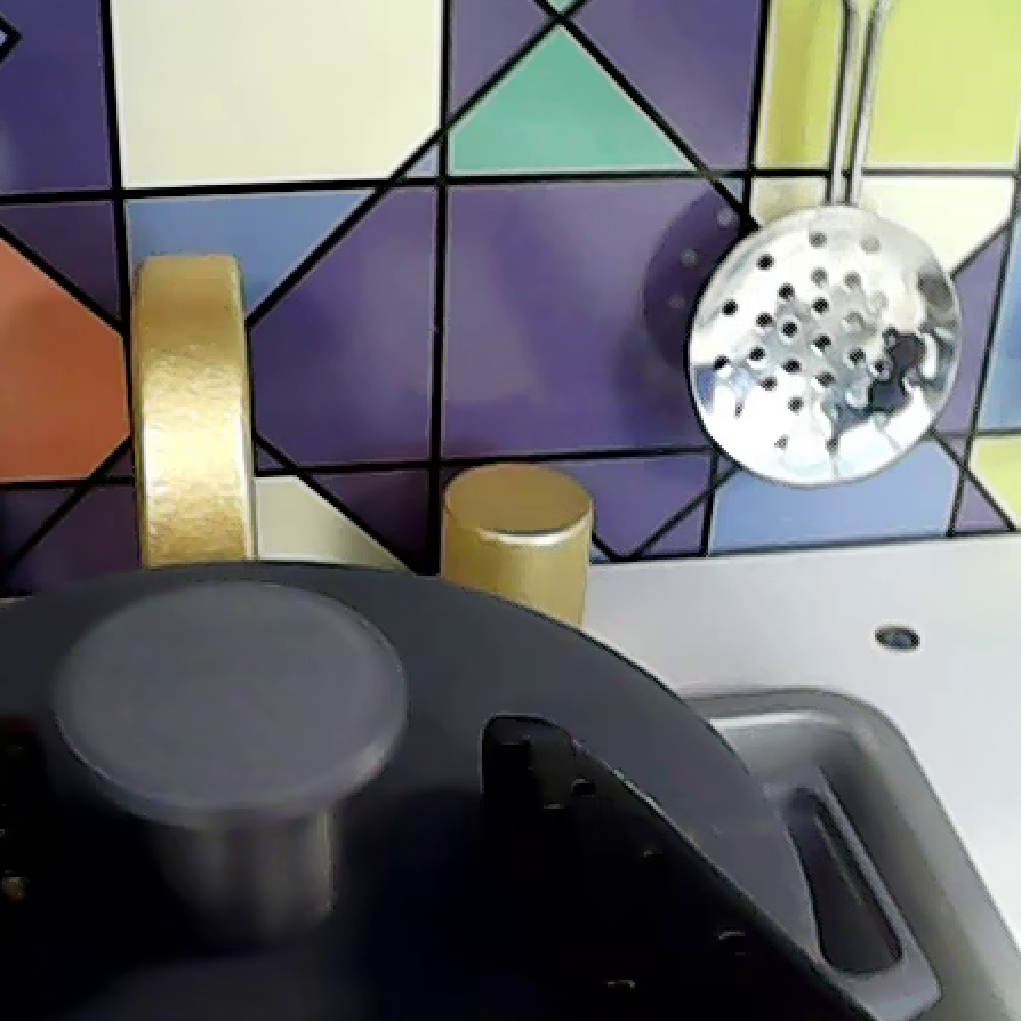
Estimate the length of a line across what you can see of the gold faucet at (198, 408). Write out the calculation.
Actual span: about 1.6 cm
Edges: (134, 411), (251, 406)
Span in pixels = sqrt((251 - 134)^2 + (411 - 406)^2) = 117 px
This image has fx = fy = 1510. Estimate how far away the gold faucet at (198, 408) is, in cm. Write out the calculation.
Distance = focal length * actual span / span in pixels = 1510 * 1.6 / 117 = 20.6 cm
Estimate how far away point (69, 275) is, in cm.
26.8
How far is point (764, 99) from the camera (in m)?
0.263
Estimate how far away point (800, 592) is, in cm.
30.1
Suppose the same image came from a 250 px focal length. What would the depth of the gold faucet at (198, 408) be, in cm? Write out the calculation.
Distance = focal length * actual span / span in pixels = 250 * 1.6 / 117 = 3.4 cm
